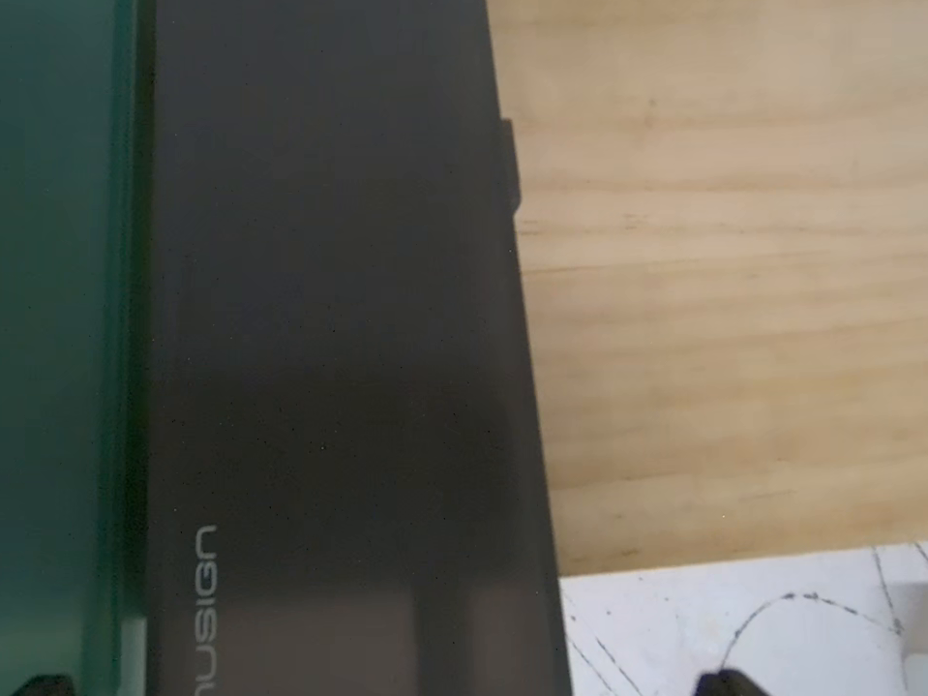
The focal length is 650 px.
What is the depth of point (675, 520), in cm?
13.6
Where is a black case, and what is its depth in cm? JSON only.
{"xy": [354, 633], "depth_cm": 10.4}
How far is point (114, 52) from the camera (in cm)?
12.9
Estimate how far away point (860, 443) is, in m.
0.141
